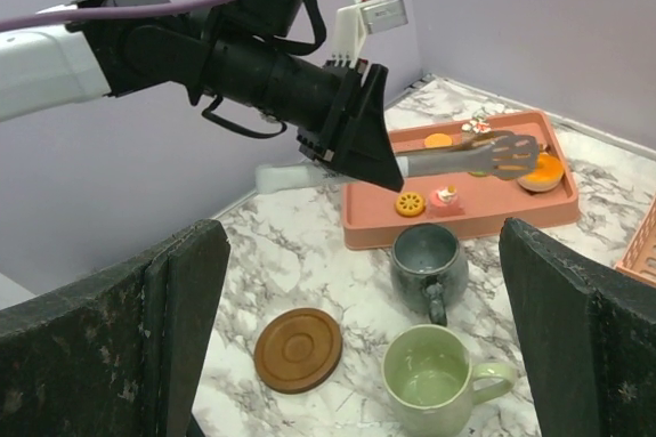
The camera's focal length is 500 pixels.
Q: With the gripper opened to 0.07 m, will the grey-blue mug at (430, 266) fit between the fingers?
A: No
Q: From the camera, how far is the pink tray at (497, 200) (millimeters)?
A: Around 720 mm.
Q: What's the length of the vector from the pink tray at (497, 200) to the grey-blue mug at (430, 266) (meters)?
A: Roughly 0.187 m.
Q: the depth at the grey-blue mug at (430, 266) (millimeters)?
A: It's roughly 586 mm from the lens.
